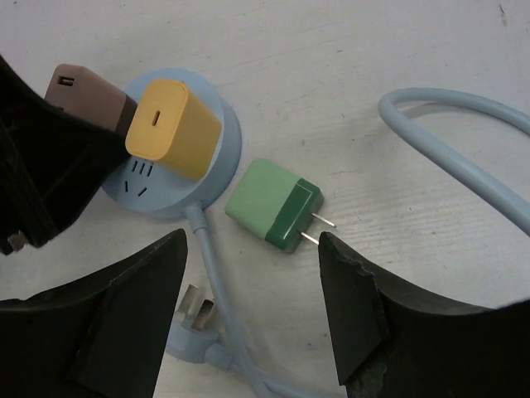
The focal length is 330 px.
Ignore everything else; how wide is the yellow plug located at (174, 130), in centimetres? Just about 4.7 cm.
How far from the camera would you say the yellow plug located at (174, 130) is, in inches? Maybe 6.2 in.
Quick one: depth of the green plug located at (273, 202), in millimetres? About 182 mm from the camera.
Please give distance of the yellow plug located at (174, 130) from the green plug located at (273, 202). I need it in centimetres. Around 6.5 cm, point to point.
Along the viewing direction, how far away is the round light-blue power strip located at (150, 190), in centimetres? It's roughly 20.3 cm from the lens.
